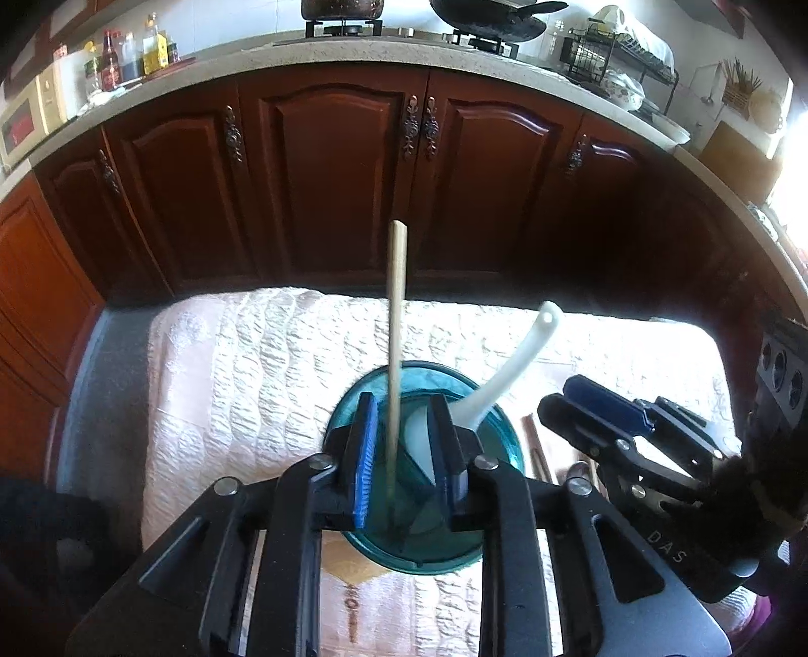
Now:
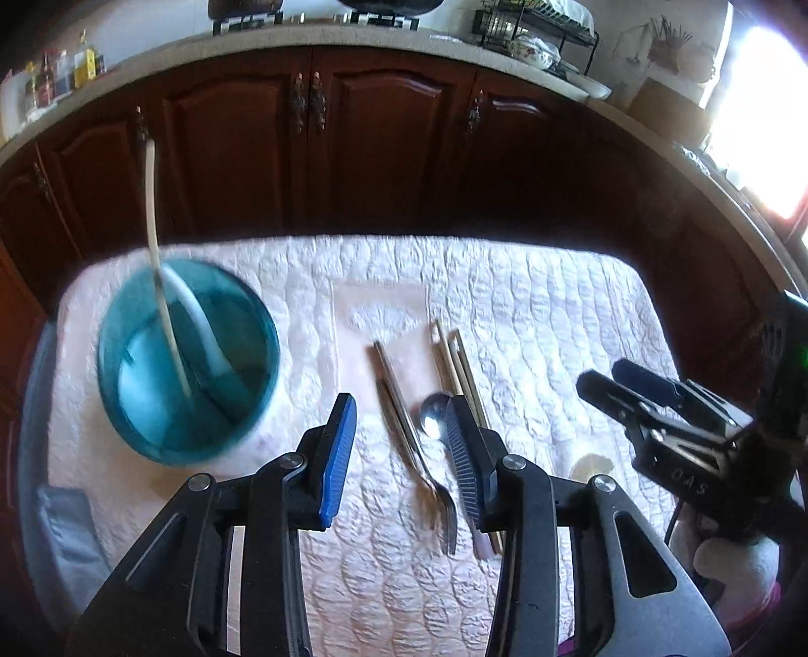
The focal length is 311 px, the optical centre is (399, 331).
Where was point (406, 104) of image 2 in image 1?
[515, 141]
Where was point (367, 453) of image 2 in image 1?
hidden
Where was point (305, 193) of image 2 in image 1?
[406, 218]
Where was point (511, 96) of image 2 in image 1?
[610, 141]
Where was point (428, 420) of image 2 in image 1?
hidden
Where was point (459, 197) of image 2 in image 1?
[551, 236]
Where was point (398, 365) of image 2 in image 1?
[546, 437]
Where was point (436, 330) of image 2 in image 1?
hidden
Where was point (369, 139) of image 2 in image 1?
[477, 172]
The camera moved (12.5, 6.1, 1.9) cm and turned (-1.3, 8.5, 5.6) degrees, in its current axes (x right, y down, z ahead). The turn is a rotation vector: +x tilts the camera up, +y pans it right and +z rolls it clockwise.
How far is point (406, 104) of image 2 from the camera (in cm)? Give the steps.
Match in image 1: (515, 141)
Lens distortion: too large to triangulate
Depth ≈ 61.5 cm
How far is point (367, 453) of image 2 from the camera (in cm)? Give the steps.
Match in image 1: hidden, so can't triangulate
Depth ≈ 24.9 cm
